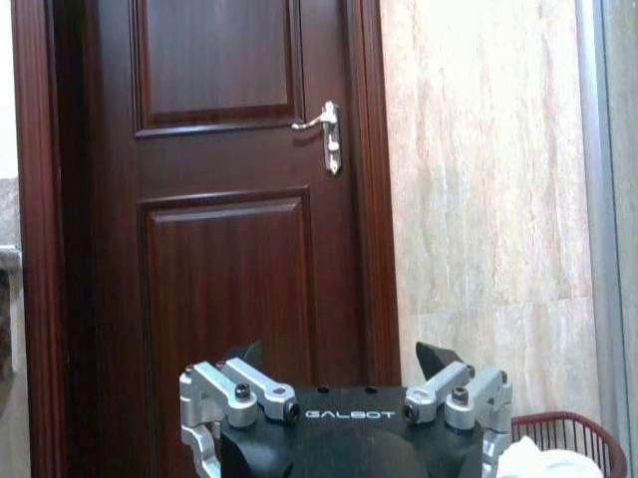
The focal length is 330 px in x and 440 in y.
(1) Does the surface at (422, 204) fall at a range of less than 100 centimetres from the camera? Return a boolean.
Solution: true
(2) At what distance from the camera does the surface at (585, 358) appear?
Solution: 72.0 centimetres
(3) The surface at (619, 251): more than 37 centimetres from the lens or not? Return a boolean.
Solution: true
(4) What's the depth of the surface at (389, 176) in this frame?
Solution: 72.2 centimetres
